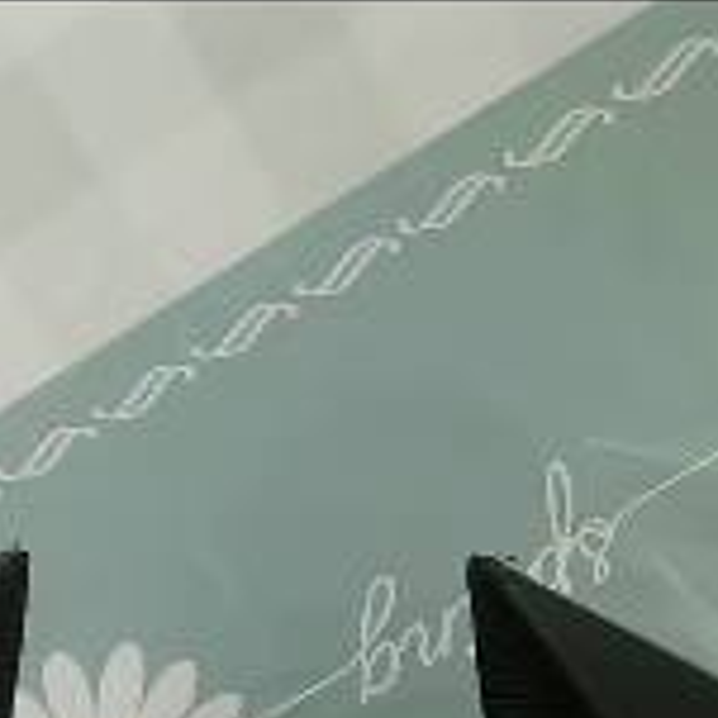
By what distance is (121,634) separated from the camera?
0.35 meters

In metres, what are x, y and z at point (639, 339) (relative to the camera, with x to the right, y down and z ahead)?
(0.084, -0.005, 0.351)

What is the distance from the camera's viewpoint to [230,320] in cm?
33.1

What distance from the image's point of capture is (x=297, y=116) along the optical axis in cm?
31.9

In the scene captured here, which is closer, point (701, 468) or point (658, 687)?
point (658, 687)

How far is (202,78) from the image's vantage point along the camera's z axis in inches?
12.30

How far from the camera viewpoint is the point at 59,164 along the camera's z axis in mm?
312

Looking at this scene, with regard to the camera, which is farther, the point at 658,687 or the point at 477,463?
the point at 477,463

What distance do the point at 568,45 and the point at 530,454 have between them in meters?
0.12

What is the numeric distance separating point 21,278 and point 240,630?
129 millimetres

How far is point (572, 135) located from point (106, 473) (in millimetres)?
167

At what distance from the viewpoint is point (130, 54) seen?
0.31 metres

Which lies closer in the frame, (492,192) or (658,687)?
(658,687)

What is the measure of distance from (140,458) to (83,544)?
3.3cm

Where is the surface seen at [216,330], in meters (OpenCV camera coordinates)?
(-0.041, -0.008, 0.331)

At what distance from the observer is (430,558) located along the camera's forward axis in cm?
35.9

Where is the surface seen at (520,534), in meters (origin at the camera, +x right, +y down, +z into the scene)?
(0.051, 0.055, 0.362)

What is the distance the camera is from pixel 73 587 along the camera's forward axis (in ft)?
1.13

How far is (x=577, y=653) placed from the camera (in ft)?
0.32

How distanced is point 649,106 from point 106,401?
176 millimetres

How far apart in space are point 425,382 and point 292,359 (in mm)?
41
